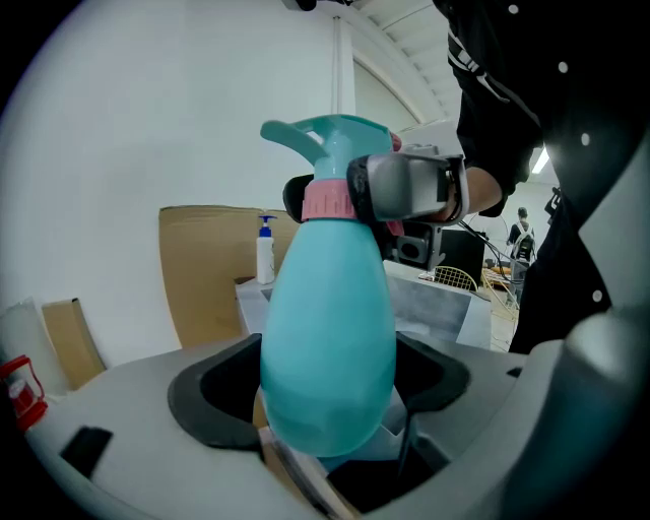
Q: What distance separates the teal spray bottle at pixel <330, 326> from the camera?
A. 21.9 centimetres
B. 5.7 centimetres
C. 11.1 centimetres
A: B. 5.7 centimetres
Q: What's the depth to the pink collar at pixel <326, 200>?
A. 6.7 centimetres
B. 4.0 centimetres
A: A. 6.7 centimetres
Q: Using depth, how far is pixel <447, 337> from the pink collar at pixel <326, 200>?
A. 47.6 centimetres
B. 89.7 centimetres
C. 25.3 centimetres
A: A. 47.6 centimetres
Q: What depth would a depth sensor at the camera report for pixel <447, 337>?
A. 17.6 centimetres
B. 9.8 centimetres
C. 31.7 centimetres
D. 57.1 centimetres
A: C. 31.7 centimetres
